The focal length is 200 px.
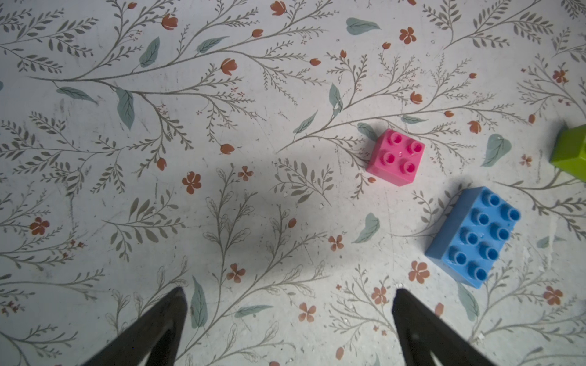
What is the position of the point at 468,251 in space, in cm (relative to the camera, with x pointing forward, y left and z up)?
(14.8, -12.7, -4.6)

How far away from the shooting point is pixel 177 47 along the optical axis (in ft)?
0.639

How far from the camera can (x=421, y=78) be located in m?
0.189

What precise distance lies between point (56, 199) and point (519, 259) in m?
0.384

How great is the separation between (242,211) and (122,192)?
10.3cm

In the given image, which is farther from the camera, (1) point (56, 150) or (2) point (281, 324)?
(1) point (56, 150)

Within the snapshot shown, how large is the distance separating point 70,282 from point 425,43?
14.24 inches

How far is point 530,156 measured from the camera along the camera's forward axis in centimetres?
17.8

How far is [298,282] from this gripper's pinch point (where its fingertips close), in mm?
71

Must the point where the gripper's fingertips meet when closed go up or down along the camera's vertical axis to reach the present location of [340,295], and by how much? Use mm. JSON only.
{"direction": "down", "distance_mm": 31}

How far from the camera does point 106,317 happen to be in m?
0.158

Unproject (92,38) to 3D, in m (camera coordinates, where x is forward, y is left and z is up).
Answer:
(0.196, 0.192, 0.130)

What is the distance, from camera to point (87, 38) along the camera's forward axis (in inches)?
7.73

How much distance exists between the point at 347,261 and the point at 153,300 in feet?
0.507

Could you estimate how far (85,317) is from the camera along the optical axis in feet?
0.519

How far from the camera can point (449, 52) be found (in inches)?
7.61

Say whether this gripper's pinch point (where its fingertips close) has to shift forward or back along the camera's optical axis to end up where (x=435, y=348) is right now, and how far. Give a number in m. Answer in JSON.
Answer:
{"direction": "back", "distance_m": 0.027}

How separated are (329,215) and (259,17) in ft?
0.621

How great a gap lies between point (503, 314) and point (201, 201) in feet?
0.830

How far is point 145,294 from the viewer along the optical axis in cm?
16.1

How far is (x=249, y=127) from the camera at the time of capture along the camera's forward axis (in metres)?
0.182

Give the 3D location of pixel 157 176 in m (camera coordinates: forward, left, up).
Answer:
(0.175, 0.116, 0.006)

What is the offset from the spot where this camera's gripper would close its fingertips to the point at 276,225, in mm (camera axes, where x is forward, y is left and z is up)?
(74, 13, 18)
